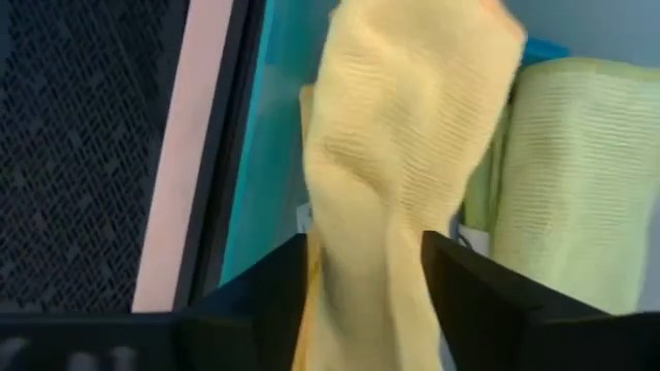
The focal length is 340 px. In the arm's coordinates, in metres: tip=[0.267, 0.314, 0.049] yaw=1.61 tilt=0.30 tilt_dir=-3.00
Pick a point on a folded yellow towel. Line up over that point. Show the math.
Folded yellow towel: pixel (397, 186)
Where the gripper would land: (363, 244)
Error right in the image ~ 0.012 m
Error up in the image ~ 0.020 m
Image right, in the arm's axes = (cos(yaw), sin(yaw)) = (cos(1.61), sin(1.61)) = (-0.039, 0.999)
Image up, in the arm's axes = (-sin(yaw), cos(yaw)) = (-0.999, -0.039)
Move = error right * image right + error up * image up = 0.012 * (-0.039, 0.999) + 0.020 * (-0.999, -0.039) = (-0.020, 0.011) m
New position = tip + move = (0.267, 0.314) + (-0.020, 0.011) = (0.247, 0.325) m
Length of the move = sqrt((-0.020)**2 + 0.011**2) = 0.023 m
Lined up already (within 0.02 m)? 0.023 >= 0.02, so no
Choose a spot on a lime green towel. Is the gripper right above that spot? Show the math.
Lime green towel: pixel (562, 176)
Where the gripper would land: (363, 244)
Error right in the image ~ 0.076 m
Error up in the image ~ 0.022 m
Image right, in the arm's axes = (cos(yaw), sin(yaw)) = (cos(1.61), sin(1.61)) = (-0.039, 0.999)
Image up, in the arm's axes = (-sin(yaw), cos(yaw)) = (-0.999, -0.039)
Move = error right * image right + error up * image up = 0.076 * (-0.039, 0.999) + 0.022 * (-0.999, -0.039) = (-0.025, 0.075) m
New position = tip + move = (0.267, 0.314) + (-0.025, 0.075) = (0.242, 0.389) m
Length of the move = sqrt((-0.025)**2 + 0.075**2) = 0.079 m
Lined up (within 0.02 m)? 0.079 >= 0.02, so no
